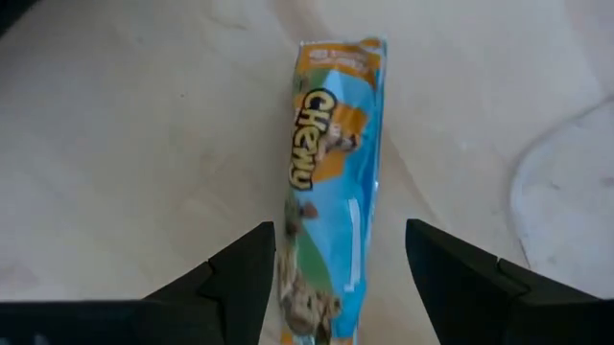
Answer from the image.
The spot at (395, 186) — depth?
The camera is 14.2 centimeters from the spot at (395, 186).
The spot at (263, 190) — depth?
The camera is 13.8 centimeters from the spot at (263, 190).
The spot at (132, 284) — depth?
The camera is 14.8 centimeters from the spot at (132, 284).
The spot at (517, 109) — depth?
The camera is 13.6 centimeters from the spot at (517, 109).
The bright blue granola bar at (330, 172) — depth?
The camera is 10.5 centimeters from the bright blue granola bar at (330, 172).
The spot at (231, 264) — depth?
The camera is 7.2 centimeters from the spot at (231, 264).
